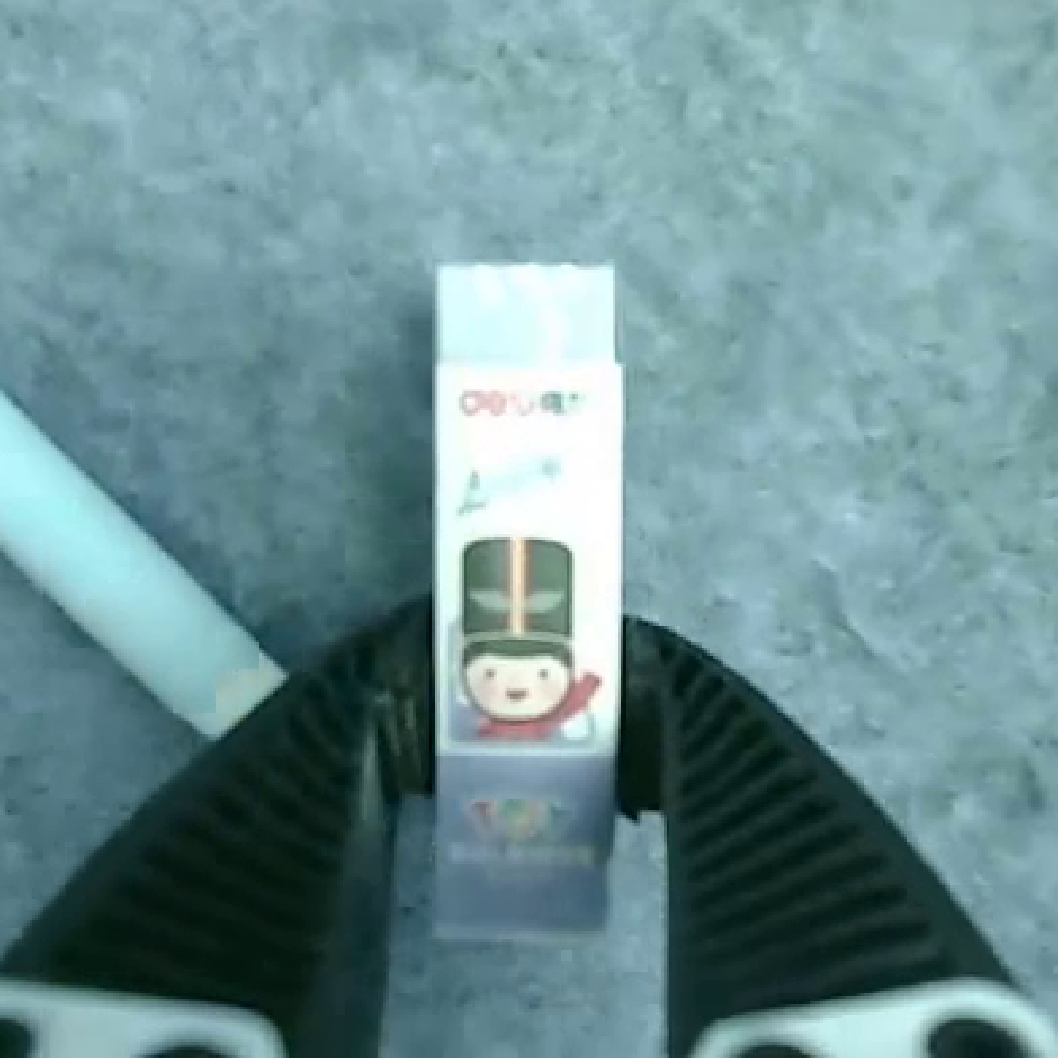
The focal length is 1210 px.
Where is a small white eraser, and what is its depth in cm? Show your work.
Pixel: (519, 470)
Opposite edges: (525, 932), (531, 266)
Size in pixels = √((531 − 525)² + (932 − 266)²) = 666 px
Actual size ≈ 6.5 cm
Depth = focal length × actual size ÷ size in pixels = 1210 × 6.5 ÷ 666 = 11.8 cm
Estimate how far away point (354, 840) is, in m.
0.096
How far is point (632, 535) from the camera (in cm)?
15.7
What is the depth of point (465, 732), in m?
0.116
